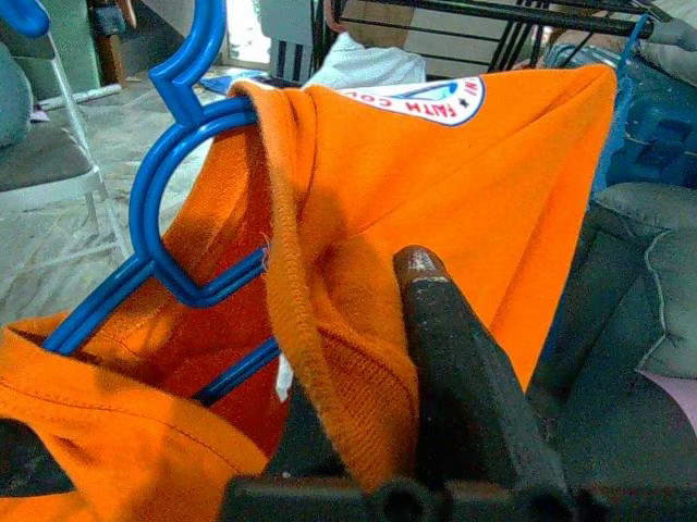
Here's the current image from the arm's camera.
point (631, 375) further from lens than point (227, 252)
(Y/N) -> Y
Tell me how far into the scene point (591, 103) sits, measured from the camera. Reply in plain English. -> Estimated at 6.8 inches.
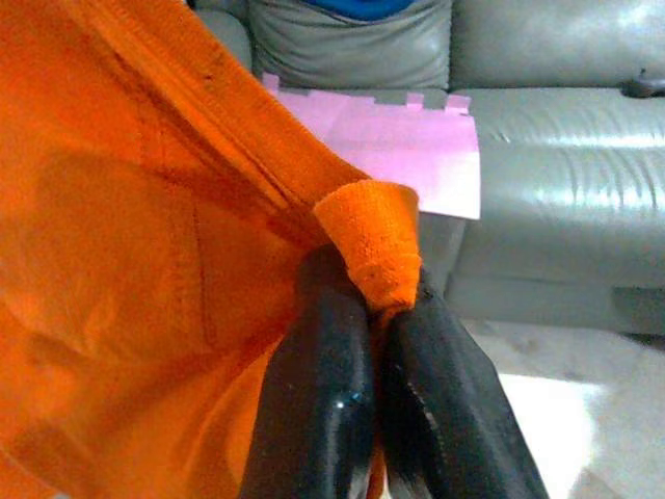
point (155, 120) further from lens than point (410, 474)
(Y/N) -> Y
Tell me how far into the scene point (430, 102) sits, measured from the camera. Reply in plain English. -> Estimated at 38.4 inches.
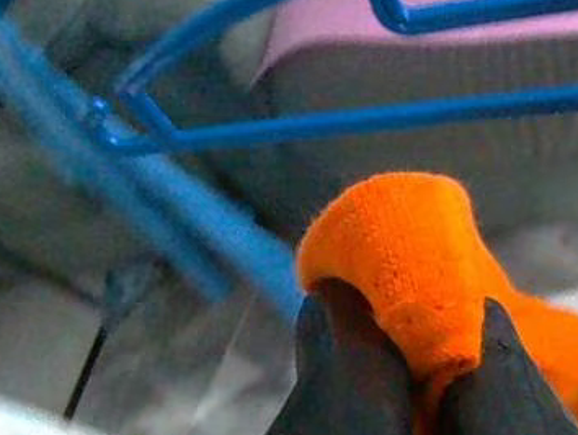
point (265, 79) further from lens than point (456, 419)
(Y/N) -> Y
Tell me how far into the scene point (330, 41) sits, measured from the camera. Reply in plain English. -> Estimated at 29.4 inches.
